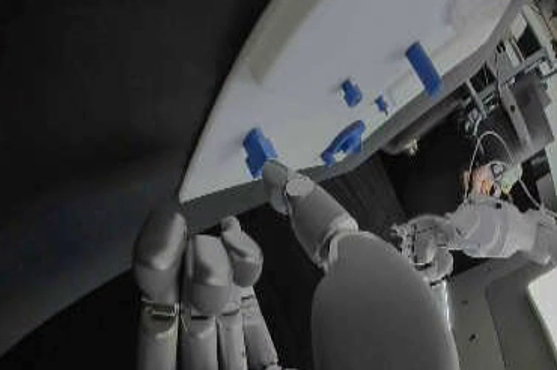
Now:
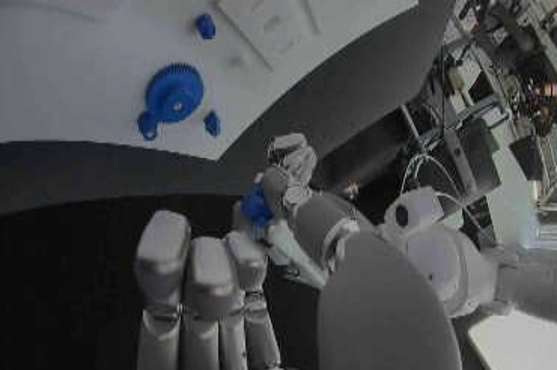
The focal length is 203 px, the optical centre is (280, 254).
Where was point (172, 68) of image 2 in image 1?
[354, 123]
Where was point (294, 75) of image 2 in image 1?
[404, 103]
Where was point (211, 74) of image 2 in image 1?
[367, 118]
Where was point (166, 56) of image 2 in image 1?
[354, 117]
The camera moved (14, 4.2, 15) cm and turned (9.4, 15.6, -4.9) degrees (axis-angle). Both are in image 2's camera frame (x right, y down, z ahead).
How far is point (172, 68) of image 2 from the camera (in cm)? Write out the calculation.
Match in image 1: (354, 123)
Lens distortion: too large to triangulate
Depth: about 14.1 cm
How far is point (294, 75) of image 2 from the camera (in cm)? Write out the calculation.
Match in image 1: (404, 103)
Lens distortion: too large to triangulate
Depth: about 24.2 cm
